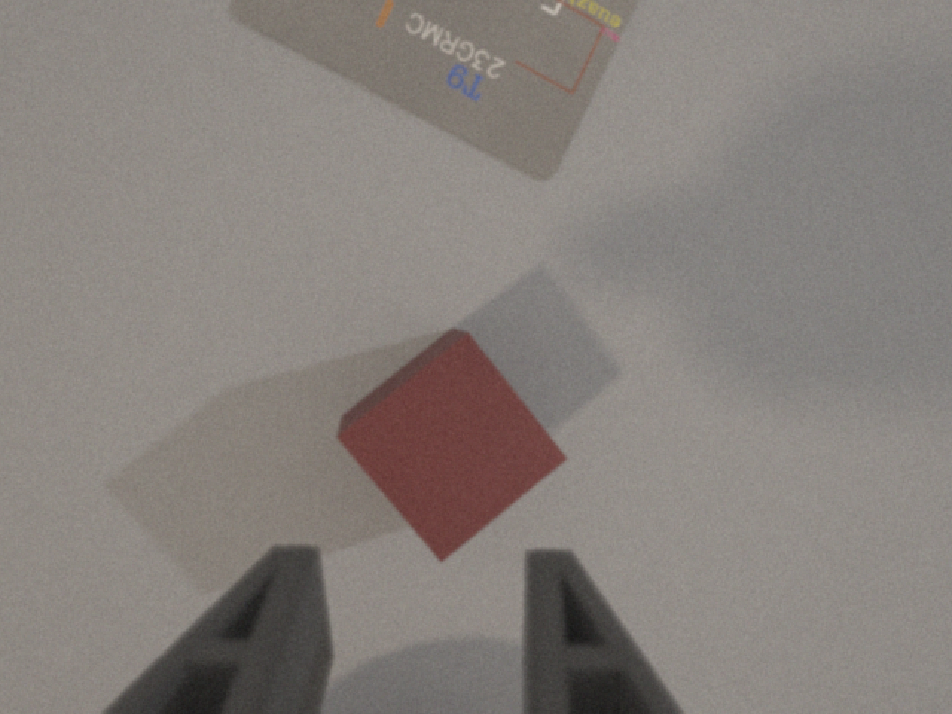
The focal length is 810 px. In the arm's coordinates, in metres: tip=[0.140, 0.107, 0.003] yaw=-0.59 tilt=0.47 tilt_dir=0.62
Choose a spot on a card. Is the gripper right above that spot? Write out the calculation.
Card: at (464, 61)
Going straight down, the gripper lands at: (401, 471)
Offset right in the image: about 0.017 m
Offset up in the image: about 0.095 m
Image right, in the arm's axes = (cos(yaw), sin(yaw)) = (cos(-0.59), sin(-0.59)) = (0.831, -0.556)
Image up, in the arm's axes = (-sin(yaw), cos(yaw)) = (0.556, 0.831)
Move = offset right * image right + offset up * image up = 0.017 * (0.831, -0.556) + 0.095 * (0.556, 0.831) = (0.067, 0.069) m
Goal = tip + move = (0.140, 0.107) + (0.067, 0.069) = (0.207, 0.176) m
Distance to move = sqrt(0.067^2 + 0.069^2) = 0.096 m
Lined up (within 0.02 m)? 0.096 >= 0.02, so no
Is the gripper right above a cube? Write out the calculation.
Cube: at (448, 442)
Going straight down, the gripper lands at: (401, 471)
Offset right in the image: about 0.011 m
Offset up in the image: about 0.006 m
Image right, in the arm's axes = (cos(yaw), sin(yaw)) = (cos(-0.59), sin(-0.59)) = (0.831, -0.556)
Image up, in the arm's axes = (-sin(yaw), cos(yaw)) = (0.556, 0.831)
Move = offset right * image right + offset up * image up = 0.011 * (0.831, -0.556) + 0.006 * (0.556, 0.831) = (0.012, -0.001) m
Goal = tip + move = (0.140, 0.107) + (0.012, -0.001) = (0.152, 0.106) m
Distance to move = sqrt(0.012^2 + (-0.001)^2) = 0.012 m
Lined up (within 0.02 m)? 0.012 < 0.02, so yes
